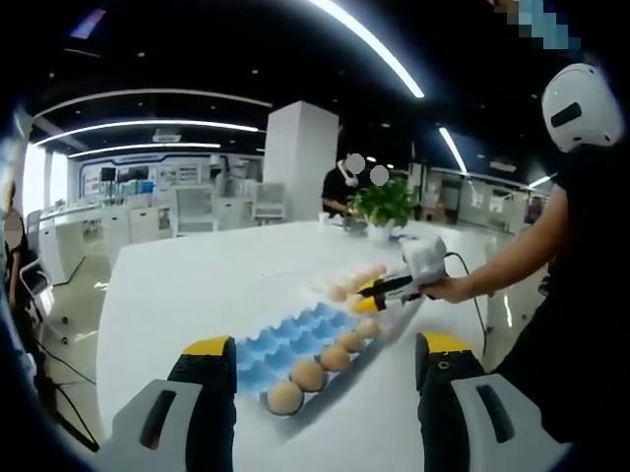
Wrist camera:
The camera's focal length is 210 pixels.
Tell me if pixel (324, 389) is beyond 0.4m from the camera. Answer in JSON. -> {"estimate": false}
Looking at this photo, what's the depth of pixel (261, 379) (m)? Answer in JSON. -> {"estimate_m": 0.23}
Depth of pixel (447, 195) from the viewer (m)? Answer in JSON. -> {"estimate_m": 5.31}
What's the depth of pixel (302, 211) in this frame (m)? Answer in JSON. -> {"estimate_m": 3.79}
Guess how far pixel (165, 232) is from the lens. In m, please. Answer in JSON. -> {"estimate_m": 1.96}
